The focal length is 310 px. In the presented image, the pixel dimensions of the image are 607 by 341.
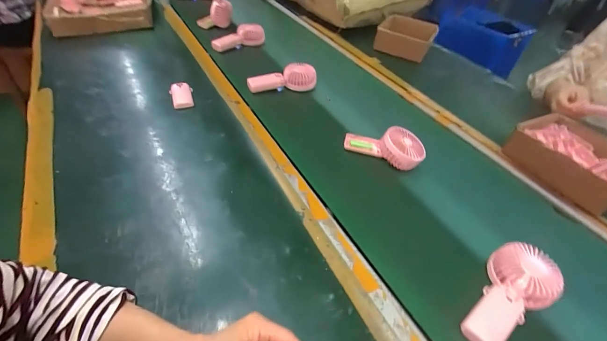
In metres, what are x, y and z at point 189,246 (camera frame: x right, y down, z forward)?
(-0.173, 0.115, 0.464)

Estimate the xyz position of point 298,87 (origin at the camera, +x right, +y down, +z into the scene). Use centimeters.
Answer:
(-1.4, -22.2, 82.2)

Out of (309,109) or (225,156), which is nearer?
(225,156)

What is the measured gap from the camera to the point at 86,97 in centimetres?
71.8

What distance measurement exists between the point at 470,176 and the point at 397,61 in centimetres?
46.5

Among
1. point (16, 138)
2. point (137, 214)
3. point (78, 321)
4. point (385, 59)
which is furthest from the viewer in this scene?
point (16, 138)

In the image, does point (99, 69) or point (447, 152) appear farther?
point (99, 69)

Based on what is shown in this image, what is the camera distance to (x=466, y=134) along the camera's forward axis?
2.452 feet

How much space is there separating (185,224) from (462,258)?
444mm

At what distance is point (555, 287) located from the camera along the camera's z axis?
0.42 m

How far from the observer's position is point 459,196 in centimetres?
79.2

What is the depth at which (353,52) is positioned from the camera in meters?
1.01

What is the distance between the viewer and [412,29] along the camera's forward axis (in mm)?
1149

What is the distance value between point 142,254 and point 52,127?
40.7cm

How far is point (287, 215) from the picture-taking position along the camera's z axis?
1.666 ft

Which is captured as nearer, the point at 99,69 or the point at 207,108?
the point at 207,108

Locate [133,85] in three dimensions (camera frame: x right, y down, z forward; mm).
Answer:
(-468, -236, 848)

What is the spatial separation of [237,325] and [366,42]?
3.605ft

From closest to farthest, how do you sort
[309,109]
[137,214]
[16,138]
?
1. [137,214]
2. [309,109]
3. [16,138]

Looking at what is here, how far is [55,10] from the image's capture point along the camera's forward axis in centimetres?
101.3

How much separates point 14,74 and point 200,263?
74.84 inches

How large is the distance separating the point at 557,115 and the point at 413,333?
0.66m

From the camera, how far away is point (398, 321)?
0.40m
